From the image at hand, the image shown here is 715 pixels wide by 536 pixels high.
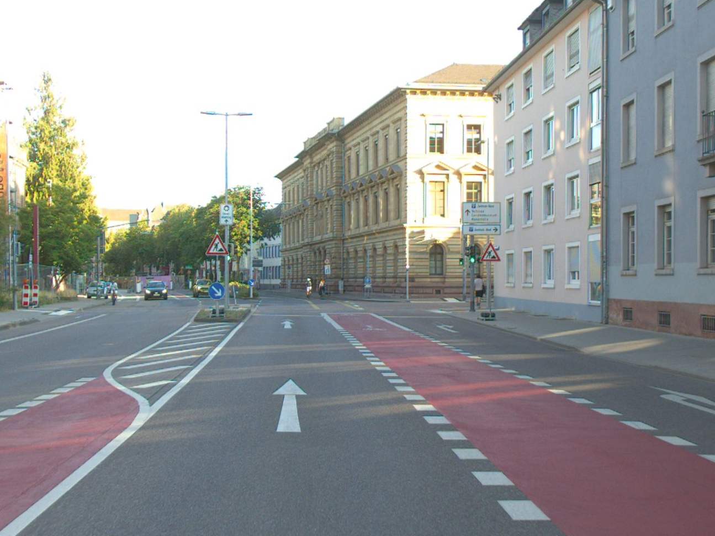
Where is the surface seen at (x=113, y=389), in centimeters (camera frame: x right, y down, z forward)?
(-329, 156, 1192)

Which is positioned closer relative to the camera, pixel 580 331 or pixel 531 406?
pixel 531 406

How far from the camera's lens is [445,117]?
7344 cm

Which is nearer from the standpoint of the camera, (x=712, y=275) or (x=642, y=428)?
(x=642, y=428)

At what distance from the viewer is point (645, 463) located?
7.55 meters

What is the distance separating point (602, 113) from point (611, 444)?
82.3ft

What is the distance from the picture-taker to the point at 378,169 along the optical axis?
79.2m

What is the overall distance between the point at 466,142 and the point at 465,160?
1389mm

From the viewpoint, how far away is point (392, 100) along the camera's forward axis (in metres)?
76.4

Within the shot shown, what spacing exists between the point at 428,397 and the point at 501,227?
3303 centimetres

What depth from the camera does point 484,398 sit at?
37.4ft

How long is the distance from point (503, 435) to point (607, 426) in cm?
145

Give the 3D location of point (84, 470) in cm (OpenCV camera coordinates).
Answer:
(-211, 149, 681)

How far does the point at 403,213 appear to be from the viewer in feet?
244

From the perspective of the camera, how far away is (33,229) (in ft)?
220

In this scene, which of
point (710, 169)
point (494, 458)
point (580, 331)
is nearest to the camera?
point (494, 458)

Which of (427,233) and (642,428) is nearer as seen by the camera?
(642,428)

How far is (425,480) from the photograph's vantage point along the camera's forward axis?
6.79m

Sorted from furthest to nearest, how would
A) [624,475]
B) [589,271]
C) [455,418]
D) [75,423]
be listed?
[589,271], [455,418], [75,423], [624,475]

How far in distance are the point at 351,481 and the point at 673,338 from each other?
17.2m

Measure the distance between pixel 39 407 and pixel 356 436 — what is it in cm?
413

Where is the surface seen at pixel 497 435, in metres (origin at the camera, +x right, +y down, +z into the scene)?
(1.36, 1.56, 8.72)

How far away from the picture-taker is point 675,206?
25755mm
